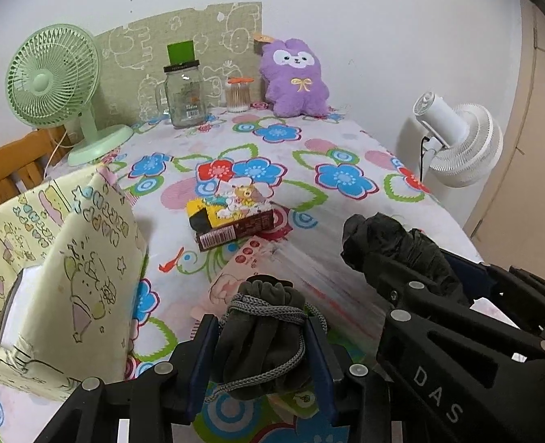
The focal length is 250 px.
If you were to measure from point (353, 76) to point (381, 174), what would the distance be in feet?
1.436

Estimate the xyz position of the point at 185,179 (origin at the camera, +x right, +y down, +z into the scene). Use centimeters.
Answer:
(-11.2, -5.7, 31.2)

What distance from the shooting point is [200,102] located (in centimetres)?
44.8

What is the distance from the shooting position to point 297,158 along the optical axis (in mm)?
346

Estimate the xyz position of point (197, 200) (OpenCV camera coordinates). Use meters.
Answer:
(-0.071, -0.021, 0.233)

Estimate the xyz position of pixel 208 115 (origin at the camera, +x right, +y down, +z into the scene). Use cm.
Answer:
(-13.2, -22.9, 48.8)

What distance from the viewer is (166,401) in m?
0.057

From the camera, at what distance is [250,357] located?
0.096 m

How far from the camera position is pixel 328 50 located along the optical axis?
1.746 feet

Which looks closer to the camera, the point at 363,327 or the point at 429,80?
the point at 363,327

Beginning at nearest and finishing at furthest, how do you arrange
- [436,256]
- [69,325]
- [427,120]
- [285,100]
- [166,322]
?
[69,325] < [436,256] < [166,322] < [285,100] < [427,120]

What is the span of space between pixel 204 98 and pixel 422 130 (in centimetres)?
71.1

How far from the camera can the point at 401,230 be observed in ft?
0.434

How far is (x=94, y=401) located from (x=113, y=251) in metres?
0.129

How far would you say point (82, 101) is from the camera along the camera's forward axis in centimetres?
32.7

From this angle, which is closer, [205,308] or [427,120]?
[205,308]

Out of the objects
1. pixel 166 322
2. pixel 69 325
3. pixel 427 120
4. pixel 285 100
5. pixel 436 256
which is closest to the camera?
pixel 69 325

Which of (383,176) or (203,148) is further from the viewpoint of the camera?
(203,148)

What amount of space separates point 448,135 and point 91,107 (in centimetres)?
88.1

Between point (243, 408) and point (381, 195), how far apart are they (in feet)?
0.873

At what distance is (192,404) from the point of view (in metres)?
0.060

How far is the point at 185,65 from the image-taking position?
15.34 inches

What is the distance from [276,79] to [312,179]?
305mm
